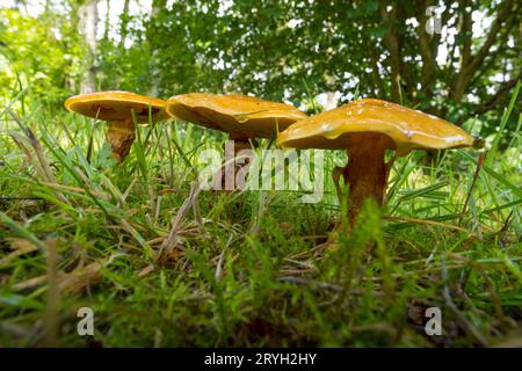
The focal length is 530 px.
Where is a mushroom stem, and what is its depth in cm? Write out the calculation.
Pixel: (365, 173)
Opposite edges: (353, 225), (374, 135)
Size in pixels = √((374 - 353)² + (225 - 135)²) = 92 px
Real size ≈ 4.3 cm
Distance = focal length · real size / size in pixels = 530 · 4.3 / 92 = 24.8 cm
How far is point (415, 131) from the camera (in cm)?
20.2
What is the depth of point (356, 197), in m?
0.243
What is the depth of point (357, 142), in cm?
24.1
